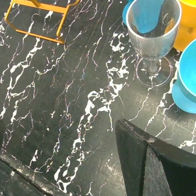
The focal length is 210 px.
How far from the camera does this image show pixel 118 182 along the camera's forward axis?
0.410 m

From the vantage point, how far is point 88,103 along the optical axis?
447mm

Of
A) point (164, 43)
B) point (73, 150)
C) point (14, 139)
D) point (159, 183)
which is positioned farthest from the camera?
point (14, 139)

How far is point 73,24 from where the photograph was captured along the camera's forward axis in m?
0.484

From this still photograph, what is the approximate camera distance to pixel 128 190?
0.397 feet

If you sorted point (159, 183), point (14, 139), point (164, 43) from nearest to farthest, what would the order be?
point (159, 183)
point (164, 43)
point (14, 139)

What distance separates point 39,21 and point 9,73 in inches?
5.92

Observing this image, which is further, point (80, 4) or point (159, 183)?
point (80, 4)

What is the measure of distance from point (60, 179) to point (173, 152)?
0.392 m

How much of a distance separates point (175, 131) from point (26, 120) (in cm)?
31.2

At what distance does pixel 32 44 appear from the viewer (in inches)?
19.83

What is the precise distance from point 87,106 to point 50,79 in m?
0.108

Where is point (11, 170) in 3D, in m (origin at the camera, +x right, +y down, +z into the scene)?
(-0.200, 0.169, 0.470)

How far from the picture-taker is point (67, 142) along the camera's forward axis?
0.446m

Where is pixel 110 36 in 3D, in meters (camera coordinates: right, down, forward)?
(0.024, -0.131, 0.458)

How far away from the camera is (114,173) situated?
414mm

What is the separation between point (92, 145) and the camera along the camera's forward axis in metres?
0.432

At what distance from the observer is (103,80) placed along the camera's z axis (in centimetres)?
44.7

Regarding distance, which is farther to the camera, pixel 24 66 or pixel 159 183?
pixel 24 66

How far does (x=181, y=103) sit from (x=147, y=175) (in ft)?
1.092

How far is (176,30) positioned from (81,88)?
0.855 ft

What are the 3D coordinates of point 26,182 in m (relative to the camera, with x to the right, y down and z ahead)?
(-0.160, 0.189, 0.457)

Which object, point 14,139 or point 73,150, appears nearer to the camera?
point 73,150
